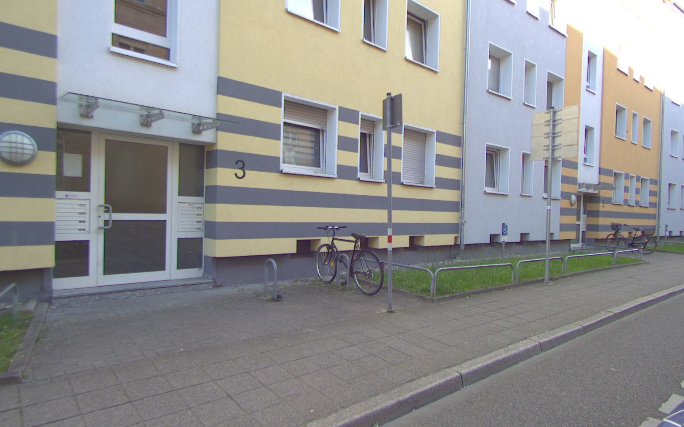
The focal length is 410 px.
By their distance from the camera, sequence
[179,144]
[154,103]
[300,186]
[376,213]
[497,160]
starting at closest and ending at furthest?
1. [154,103]
2. [179,144]
3. [300,186]
4. [376,213]
5. [497,160]

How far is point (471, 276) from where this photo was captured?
307 inches

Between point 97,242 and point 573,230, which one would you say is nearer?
point 97,242

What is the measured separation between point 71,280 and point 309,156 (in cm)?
445

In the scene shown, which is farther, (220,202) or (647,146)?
(647,146)

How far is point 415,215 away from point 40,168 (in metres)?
7.18

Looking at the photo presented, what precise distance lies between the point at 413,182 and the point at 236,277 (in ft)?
15.3

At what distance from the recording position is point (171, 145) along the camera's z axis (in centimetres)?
649

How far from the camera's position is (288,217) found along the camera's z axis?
745 cm

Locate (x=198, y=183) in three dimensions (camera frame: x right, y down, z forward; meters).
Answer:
(-2.37, -0.47, 6.81)

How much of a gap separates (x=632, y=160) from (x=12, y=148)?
21.5 m

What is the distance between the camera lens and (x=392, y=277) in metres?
7.48

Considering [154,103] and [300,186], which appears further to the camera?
[300,186]

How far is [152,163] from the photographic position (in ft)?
25.9

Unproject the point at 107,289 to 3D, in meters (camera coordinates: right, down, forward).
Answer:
(-3.20, 1.01, 5.65)

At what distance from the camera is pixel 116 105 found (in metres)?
5.65

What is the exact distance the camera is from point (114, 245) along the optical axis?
5986 mm

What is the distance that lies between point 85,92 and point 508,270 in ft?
26.8

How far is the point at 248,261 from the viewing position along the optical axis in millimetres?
7095

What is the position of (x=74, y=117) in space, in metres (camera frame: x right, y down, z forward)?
(-3.44, -1.19, 5.34)

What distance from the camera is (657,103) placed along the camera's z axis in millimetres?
20114

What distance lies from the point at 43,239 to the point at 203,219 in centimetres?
224

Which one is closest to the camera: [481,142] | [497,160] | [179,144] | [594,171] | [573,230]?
[179,144]
